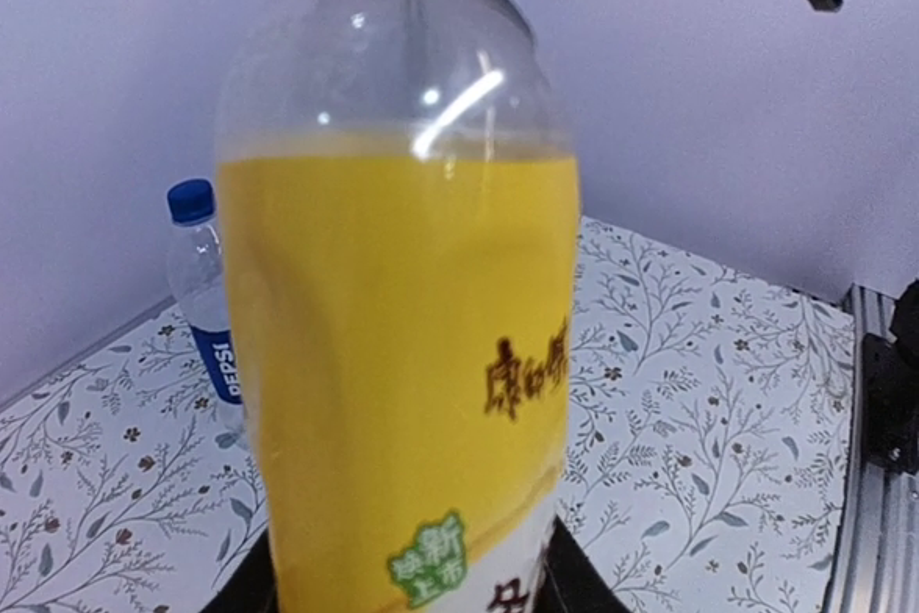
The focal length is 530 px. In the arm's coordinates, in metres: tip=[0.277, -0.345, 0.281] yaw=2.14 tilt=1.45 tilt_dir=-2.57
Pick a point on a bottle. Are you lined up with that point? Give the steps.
Bottle: at (399, 175)
Spot straight below the gripper: (415, 513)
Gap right in the picture: about 0.000 m
Gap up in the picture: about -0.012 m (as if seen from straight overhead; perspective puts the point's pixel above the landing spot)
Picture right, in the arm's axes = (cos(yaw), sin(yaw)) = (cos(2.14), sin(2.14)) = (-0.539, 0.842)
Picture up, in the arm's axes = (-sin(yaw), cos(yaw)) = (-0.842, -0.539)
Move = gap right * picture right + gap up * picture up = 0.000 * (-0.539, 0.842) + (-0.012) * (-0.842, -0.539) = (0.010, 0.006) m
New position = tip + move = (0.277, -0.345) + (0.010, 0.006) = (0.287, -0.339) m
Length of the move = sqrt(0.010^2 + 0.006^2) = 0.012 m
Lined up (within 0.02 m)? 0.012 < 0.02, so yes
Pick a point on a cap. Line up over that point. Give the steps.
Cap: at (191, 199)
Spot straight below the gripper: (415, 513)
Gap right in the picture: about -0.138 m
Gap up in the picture: about 0.222 m
Picture right, in the arm's axes = (cos(yaw), sin(yaw)) = (cos(2.14), sin(2.14)) = (-0.539, 0.842)
Picture up, in the arm's axes = (-sin(yaw), cos(yaw)) = (-0.842, -0.539)
Move = gap right * picture right + gap up * picture up = -0.138 * (-0.539, 0.842) + 0.222 * (-0.842, -0.539) = (-0.113, -0.236) m
New position = tip + move = (0.277, -0.345) + (-0.113, -0.236) = (0.164, -0.581) m
Length of the move = sqrt((-0.113)^2 + (-0.236)^2) = 0.262 m
Lined up to begin with (within 0.02 m)? 0.262 >= 0.02, so no
